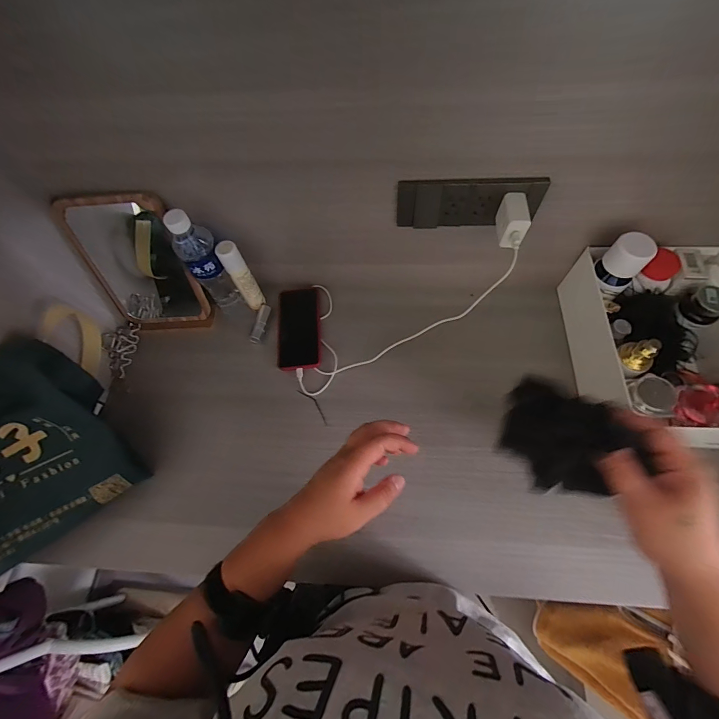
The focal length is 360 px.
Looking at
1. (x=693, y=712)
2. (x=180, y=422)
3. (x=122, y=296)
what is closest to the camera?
(x=693, y=712)

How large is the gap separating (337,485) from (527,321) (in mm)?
414

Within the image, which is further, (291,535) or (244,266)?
(244,266)

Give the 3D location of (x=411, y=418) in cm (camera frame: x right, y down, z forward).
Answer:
(8.5, 9.6, 58.6)

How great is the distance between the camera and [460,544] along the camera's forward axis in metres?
0.536

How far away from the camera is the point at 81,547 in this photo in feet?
1.700

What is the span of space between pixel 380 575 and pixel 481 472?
214 millimetres

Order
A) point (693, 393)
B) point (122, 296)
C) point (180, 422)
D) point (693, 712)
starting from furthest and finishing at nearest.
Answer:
point (122, 296)
point (180, 422)
point (693, 393)
point (693, 712)

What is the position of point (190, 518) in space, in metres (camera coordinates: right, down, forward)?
(-0.254, 0.239, 0.539)

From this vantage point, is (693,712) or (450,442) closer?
(693,712)

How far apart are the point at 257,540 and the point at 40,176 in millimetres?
593

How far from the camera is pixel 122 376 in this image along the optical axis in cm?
63.5

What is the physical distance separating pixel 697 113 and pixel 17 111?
872mm

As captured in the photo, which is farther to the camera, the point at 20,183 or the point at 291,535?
the point at 20,183

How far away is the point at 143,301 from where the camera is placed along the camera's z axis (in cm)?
70.2

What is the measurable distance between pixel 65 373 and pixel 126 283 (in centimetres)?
24.4

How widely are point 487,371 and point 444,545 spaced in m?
0.276

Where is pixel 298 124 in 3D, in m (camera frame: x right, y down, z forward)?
(-0.102, -0.390, 0.596)

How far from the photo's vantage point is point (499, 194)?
0.481 metres

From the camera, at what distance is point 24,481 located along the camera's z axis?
48.3 centimetres

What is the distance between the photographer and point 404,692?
0.216 metres

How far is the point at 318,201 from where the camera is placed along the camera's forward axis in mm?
662

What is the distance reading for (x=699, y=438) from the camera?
543 mm
